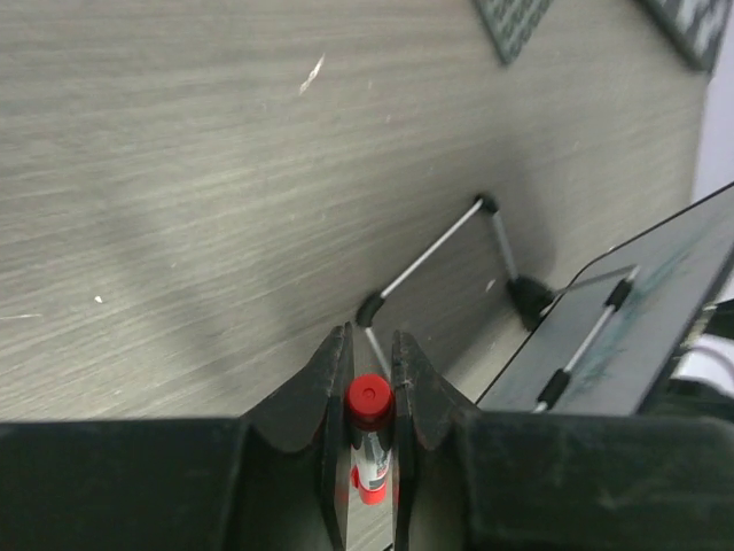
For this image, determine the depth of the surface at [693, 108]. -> 66.0 centimetres
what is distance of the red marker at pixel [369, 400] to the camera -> 10.3 centimetres
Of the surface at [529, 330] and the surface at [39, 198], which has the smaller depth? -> The surface at [39, 198]
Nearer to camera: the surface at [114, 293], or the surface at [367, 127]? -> The surface at [114, 293]
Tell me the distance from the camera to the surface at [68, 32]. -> 19.9 centimetres
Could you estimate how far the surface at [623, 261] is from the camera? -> 39.8 centimetres
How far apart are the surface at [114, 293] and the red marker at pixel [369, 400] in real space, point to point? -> 17.5 centimetres
